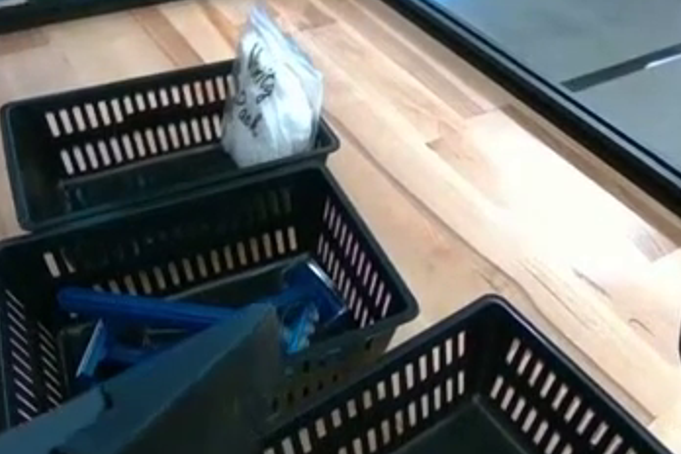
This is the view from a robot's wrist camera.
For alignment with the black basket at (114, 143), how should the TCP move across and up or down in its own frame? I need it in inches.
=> It's 8.0 inches left and 1.2 inches down in the gripper's frame.
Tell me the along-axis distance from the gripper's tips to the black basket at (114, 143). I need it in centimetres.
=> About 27.8 centimetres.
